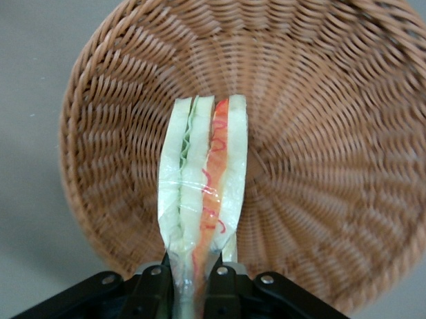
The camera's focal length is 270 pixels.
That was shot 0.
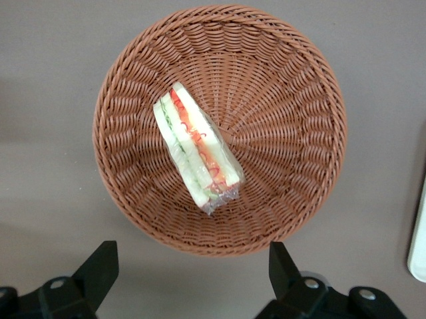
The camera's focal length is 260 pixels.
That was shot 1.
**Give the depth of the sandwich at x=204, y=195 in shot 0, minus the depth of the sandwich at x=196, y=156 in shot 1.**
-0.104 metres

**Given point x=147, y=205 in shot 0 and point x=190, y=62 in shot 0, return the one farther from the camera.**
point x=147, y=205 in shot 0

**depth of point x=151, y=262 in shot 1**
0.395 metres

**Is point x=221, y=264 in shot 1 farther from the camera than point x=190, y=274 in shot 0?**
yes

